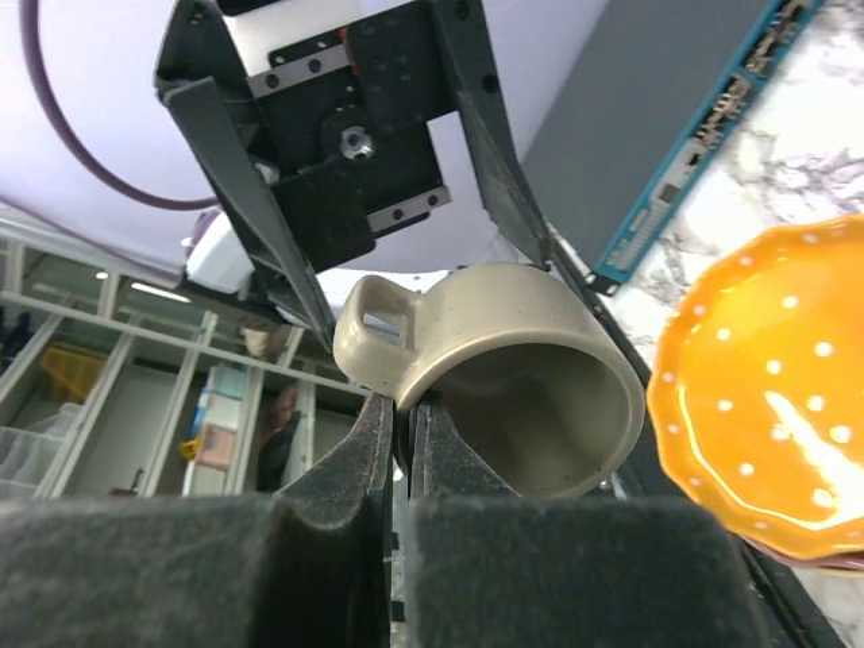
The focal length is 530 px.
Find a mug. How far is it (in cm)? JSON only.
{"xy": [544, 397], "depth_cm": 17.4}
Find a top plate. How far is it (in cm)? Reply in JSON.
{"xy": [758, 385], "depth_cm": 33.5}
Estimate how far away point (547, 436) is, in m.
0.166
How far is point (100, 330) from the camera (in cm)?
256.2
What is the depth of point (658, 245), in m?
0.526
